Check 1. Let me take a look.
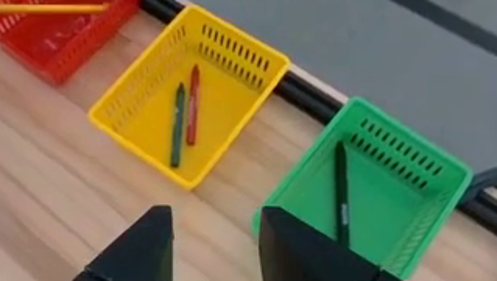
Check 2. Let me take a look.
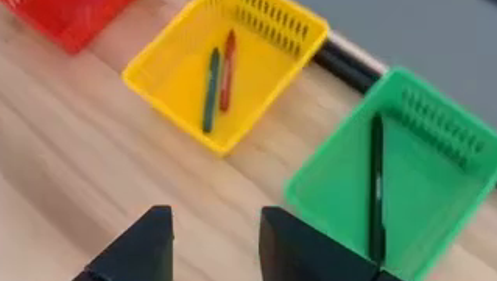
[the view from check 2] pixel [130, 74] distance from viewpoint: 0.420 meters
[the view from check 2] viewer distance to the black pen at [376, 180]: 0.452 meters
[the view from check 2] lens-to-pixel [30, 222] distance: 0.417 meters
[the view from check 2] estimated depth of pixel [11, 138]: 0.446 meters
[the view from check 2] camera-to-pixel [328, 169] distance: 0.456 meters
